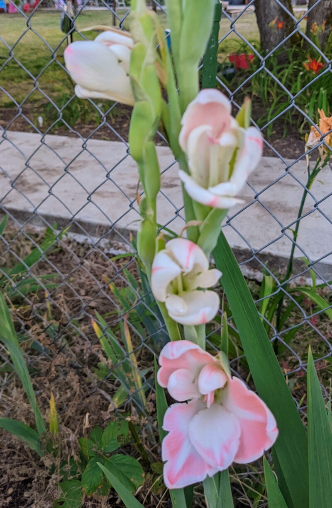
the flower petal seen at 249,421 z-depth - 45.1 cm
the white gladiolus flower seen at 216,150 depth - 39.8 cm
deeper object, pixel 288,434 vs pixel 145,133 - pixel 288,434
